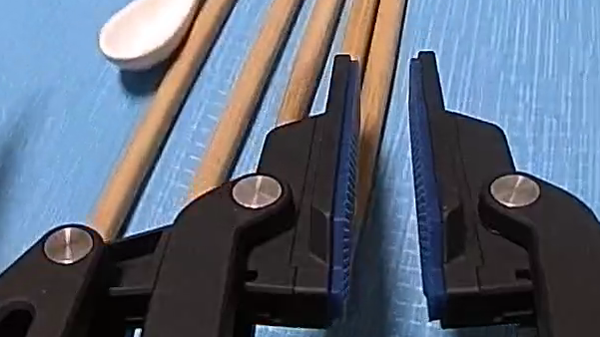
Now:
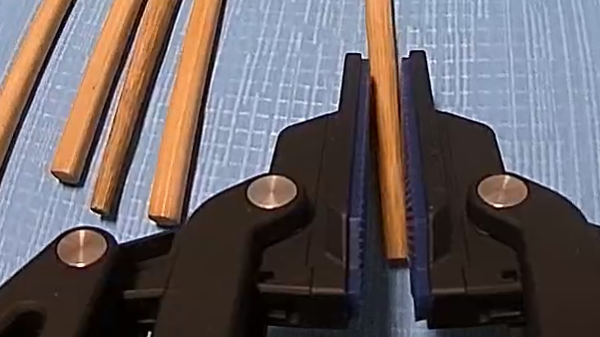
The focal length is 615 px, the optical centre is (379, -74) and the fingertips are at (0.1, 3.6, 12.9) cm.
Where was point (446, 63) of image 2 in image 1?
[580, 151]
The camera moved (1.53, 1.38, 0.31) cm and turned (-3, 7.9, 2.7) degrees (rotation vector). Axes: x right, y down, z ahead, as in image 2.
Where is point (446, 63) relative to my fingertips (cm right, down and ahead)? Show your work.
In image 1: (580, 151)
Lens distortion: too large to triangulate
Depth by eye ≈ 13.4 cm
Right of the camera = (x - centre x) × depth / focal length = (446 - 379) × 13.4 / 615 = 1.5 cm
Down from the camera = (y - centre y) × depth / focal length = (63 - (-74)) × 13.4 / 615 = 3.0 cm
From the fingertips = (right, down, depth) - fingertips = (1.5, 3.0, 13.4) - (0.1, 3.6, 12.9) = (1.4, -0.6, 0.5) cm
Between the fingers? maybe
